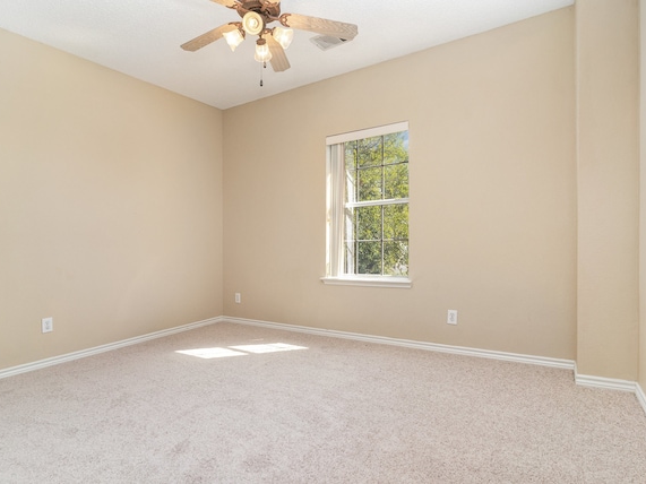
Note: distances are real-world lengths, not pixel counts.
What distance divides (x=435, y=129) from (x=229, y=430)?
9.20 ft

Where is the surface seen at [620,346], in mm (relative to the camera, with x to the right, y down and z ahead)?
(1895, 666, 2365)

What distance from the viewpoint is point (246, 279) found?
14.8ft

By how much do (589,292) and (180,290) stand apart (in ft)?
12.4

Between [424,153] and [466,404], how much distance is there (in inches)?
82.3

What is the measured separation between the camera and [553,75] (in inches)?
110

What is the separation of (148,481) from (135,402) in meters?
0.89

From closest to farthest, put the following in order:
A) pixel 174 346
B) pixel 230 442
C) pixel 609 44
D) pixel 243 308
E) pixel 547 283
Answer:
1. pixel 230 442
2. pixel 609 44
3. pixel 547 283
4. pixel 174 346
5. pixel 243 308

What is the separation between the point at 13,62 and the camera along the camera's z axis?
114 inches

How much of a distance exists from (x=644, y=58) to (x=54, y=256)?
4371 mm

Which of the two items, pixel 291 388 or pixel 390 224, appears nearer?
pixel 291 388

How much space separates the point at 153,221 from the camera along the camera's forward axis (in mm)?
3929

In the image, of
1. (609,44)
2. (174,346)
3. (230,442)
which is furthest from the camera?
(174,346)

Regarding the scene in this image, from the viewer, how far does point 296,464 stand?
162 cm

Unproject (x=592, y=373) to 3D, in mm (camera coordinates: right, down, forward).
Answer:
(1766, 864, 2436)

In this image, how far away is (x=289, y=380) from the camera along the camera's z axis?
2636mm

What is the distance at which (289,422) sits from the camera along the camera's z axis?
6.59 ft

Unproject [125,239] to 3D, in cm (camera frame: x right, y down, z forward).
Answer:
(-193, -3, 367)

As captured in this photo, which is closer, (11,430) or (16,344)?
(11,430)

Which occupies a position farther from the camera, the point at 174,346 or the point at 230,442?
the point at 174,346

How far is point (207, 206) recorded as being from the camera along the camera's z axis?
14.9 feet

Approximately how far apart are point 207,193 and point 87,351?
6.84 feet

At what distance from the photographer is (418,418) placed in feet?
6.66
